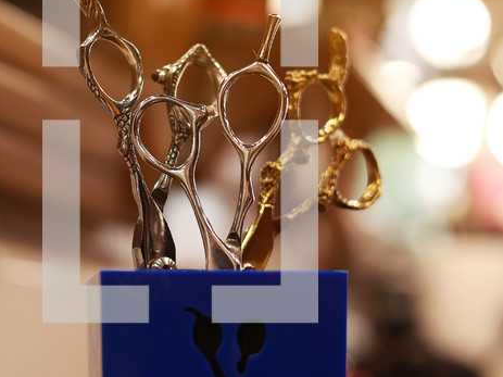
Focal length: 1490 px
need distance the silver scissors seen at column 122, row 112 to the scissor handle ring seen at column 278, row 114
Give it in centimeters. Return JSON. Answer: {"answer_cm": 5.0}
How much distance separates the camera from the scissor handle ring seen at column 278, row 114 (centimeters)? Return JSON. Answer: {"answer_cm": 47.7}
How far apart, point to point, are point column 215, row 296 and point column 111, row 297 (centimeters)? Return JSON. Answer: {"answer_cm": 3.2}
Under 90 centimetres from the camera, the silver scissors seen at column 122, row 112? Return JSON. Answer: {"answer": true}
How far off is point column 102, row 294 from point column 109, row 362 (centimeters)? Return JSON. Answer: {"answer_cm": 2.1}
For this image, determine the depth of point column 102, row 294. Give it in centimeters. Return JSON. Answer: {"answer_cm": 44.6}
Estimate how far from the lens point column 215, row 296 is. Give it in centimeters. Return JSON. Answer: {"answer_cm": 45.0}
